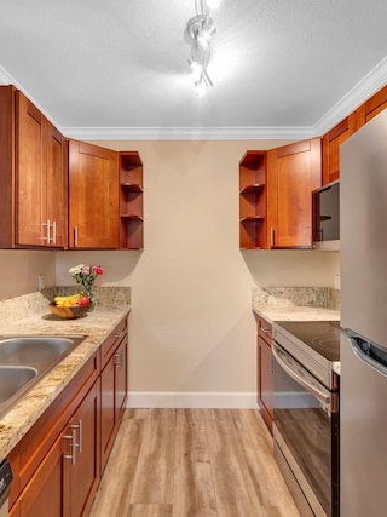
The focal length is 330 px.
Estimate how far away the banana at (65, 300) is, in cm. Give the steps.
Edges: (52, 301), (79, 298)
True size ≈ 19.3 cm
Apparent size = sqrt((79 - 52)^2 + (301 - 298)^2) = 27 px
Distance from the camera = focal length * true size / apparent size = 330 * 19.3 / 27 = 235.9 cm
